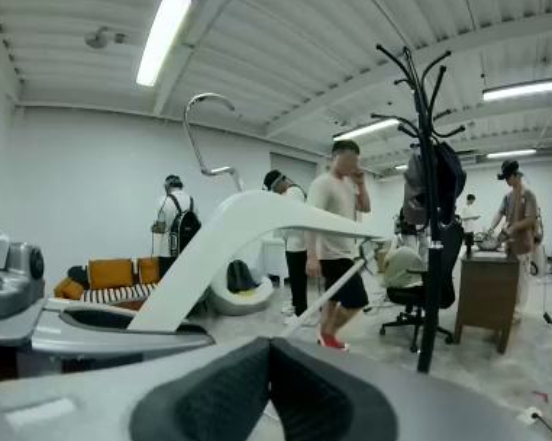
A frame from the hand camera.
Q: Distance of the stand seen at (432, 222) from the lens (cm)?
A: 68.3
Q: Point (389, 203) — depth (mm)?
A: 5528
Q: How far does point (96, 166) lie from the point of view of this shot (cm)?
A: 251.4
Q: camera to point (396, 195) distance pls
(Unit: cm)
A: 540.2
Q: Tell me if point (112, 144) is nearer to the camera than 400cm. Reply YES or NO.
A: YES.
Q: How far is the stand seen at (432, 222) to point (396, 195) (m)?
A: 5.448
